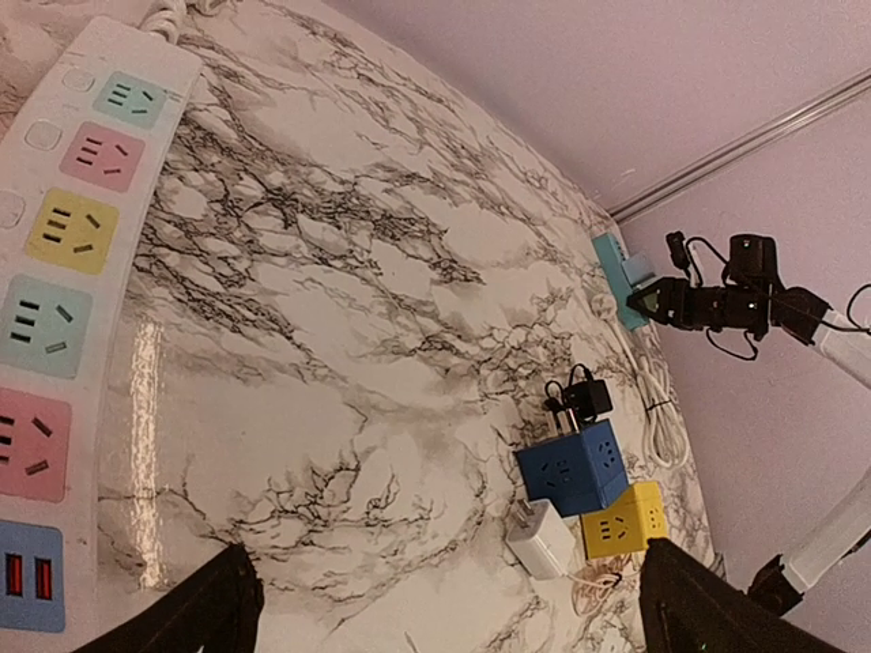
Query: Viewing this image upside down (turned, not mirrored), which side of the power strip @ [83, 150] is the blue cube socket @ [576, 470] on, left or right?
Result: left
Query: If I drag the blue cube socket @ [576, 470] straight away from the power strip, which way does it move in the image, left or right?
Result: right
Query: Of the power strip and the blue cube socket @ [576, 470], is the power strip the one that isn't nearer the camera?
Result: no
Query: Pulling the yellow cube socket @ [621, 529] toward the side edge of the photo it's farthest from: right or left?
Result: left
